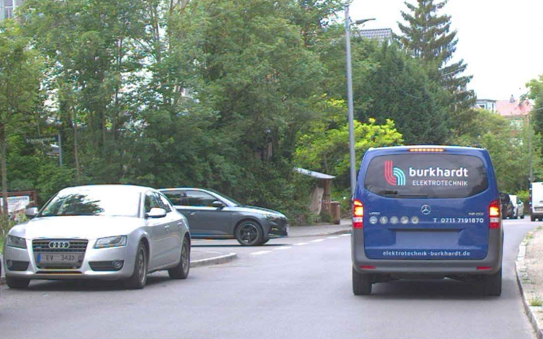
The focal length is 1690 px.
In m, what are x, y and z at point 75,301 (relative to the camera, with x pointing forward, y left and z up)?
(20.12, 2.33, -1.56)

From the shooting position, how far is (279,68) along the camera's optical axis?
53491 mm

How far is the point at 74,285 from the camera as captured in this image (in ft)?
76.9

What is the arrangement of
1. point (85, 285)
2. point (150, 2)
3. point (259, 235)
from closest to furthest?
point (85, 285)
point (259, 235)
point (150, 2)

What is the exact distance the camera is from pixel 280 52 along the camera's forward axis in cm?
5420

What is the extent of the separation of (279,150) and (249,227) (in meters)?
20.1

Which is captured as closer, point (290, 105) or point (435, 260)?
point (435, 260)

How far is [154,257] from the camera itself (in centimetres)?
2242

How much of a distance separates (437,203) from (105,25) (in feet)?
108

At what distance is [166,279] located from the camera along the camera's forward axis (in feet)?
81.7

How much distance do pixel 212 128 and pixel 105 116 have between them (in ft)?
11.2

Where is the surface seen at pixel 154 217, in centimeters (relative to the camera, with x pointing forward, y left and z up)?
(2298, 159, -65)

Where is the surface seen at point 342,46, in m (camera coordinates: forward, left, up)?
(58.95, -2.49, 4.28)

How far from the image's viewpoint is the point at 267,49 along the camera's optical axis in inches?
2146

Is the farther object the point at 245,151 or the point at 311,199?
the point at 311,199

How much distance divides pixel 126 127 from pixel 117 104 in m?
2.25

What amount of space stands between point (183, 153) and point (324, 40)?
10.5 meters

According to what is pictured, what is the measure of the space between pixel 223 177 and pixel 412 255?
32.9 meters

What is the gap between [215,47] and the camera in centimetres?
5593

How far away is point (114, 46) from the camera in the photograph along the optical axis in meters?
49.2

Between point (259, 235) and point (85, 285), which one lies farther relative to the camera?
point (259, 235)

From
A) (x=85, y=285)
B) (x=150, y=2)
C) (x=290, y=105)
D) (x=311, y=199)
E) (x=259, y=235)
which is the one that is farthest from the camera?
(x=311, y=199)

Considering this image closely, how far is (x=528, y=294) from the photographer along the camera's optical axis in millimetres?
21527
